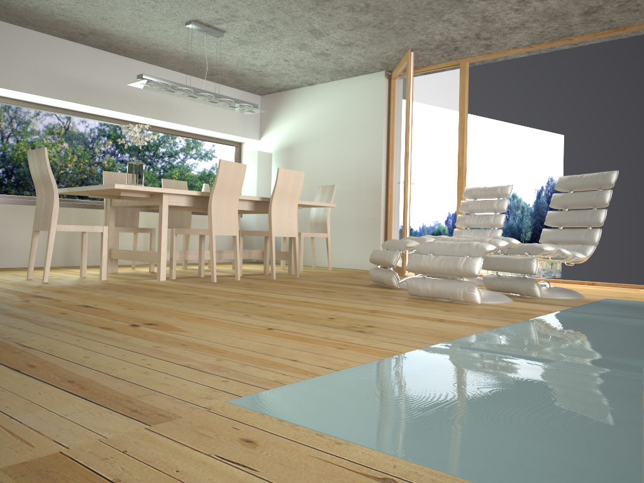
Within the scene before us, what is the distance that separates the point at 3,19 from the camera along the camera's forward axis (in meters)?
5.48

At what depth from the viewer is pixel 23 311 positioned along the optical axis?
8.89 ft

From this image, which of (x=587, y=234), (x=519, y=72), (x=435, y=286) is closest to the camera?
(x=435, y=286)

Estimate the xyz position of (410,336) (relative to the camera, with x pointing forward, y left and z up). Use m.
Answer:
(2.31, -0.37, -0.46)

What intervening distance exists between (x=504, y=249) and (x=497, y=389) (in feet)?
8.12

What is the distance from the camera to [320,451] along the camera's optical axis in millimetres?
1059

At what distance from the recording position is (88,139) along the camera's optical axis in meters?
6.68

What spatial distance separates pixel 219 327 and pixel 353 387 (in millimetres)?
1051

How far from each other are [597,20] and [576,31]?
0.97ft

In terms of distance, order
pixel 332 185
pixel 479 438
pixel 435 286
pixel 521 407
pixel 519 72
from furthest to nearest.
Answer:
pixel 332 185 > pixel 519 72 > pixel 435 286 > pixel 521 407 > pixel 479 438

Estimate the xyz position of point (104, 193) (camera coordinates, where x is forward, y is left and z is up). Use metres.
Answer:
(4.78, 1.86, 0.27)

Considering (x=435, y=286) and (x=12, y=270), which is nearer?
(x=435, y=286)

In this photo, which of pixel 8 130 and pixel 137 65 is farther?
pixel 137 65

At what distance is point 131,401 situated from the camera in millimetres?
1334

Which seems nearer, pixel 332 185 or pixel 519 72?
pixel 519 72

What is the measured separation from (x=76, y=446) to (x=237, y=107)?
509 centimetres

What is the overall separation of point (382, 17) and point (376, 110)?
1.80 metres

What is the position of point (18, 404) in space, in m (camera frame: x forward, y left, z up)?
(1.29, 0.70, -0.42)

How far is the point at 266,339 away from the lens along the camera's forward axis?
2.17m

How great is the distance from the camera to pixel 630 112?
5.21 m

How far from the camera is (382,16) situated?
5143 millimetres

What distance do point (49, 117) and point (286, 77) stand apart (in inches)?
113

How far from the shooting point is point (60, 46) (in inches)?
235
